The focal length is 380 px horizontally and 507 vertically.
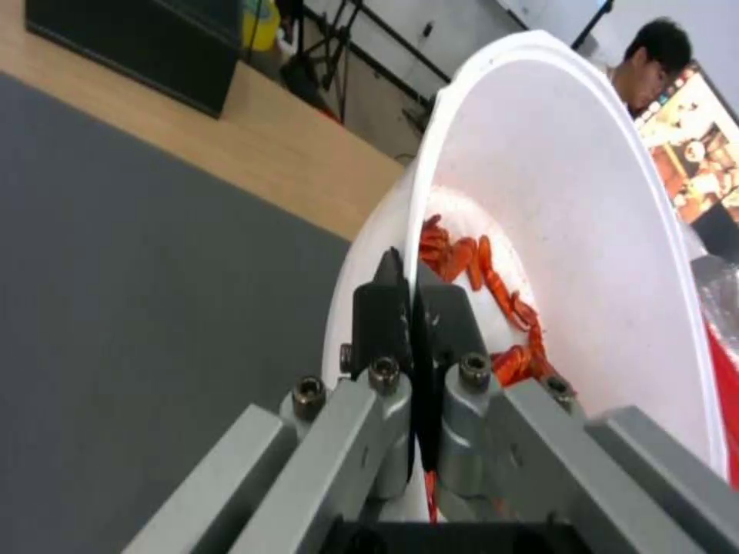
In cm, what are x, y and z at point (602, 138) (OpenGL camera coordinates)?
(13.5, 6.1, -21.4)

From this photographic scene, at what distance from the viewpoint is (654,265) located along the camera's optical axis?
0.224m

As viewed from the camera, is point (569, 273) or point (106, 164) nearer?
point (569, 273)

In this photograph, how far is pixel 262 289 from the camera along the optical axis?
41.9cm

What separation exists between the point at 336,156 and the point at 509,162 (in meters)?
0.431

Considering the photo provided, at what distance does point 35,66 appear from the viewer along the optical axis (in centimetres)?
37.9

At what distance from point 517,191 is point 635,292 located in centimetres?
8.6

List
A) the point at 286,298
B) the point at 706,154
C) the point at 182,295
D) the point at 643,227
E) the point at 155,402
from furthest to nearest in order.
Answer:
the point at 706,154, the point at 286,298, the point at 182,295, the point at 155,402, the point at 643,227

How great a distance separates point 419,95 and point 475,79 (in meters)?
3.181

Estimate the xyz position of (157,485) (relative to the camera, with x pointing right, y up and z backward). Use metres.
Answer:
(-0.162, -0.120, -0.285)

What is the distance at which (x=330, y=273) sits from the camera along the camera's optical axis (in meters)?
0.493

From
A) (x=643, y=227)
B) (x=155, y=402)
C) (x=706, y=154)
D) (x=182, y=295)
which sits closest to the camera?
(x=643, y=227)

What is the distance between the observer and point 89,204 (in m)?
0.348

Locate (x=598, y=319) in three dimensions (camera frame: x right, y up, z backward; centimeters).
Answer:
(15.1, -2.1, -24.4)

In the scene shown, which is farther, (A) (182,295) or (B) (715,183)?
(B) (715,183)

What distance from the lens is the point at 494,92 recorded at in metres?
0.191

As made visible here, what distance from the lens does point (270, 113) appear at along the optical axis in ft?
1.877

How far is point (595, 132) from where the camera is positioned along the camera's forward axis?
21.3 centimetres

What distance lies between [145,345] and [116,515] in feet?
0.338

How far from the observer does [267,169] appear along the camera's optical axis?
0.512 meters

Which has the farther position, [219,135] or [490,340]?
[219,135]

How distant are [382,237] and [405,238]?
2.1 centimetres

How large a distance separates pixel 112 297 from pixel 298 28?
2.047 m
